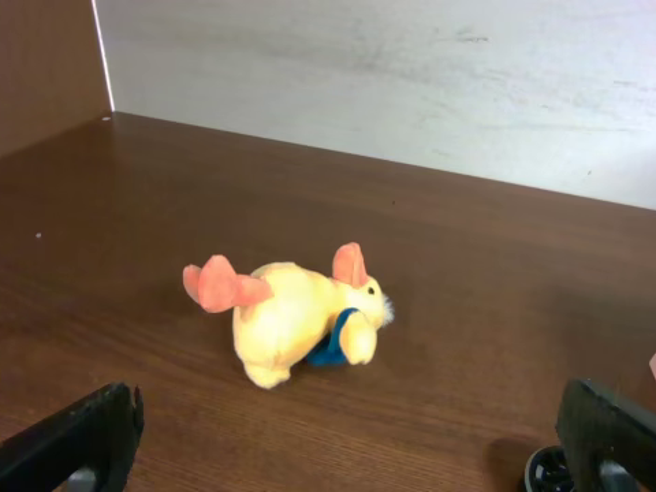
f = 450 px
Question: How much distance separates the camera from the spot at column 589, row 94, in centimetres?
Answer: 50.2

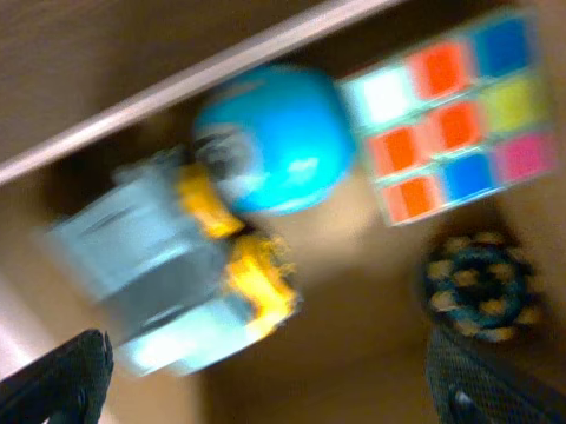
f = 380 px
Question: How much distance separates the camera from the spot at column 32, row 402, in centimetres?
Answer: 6.5

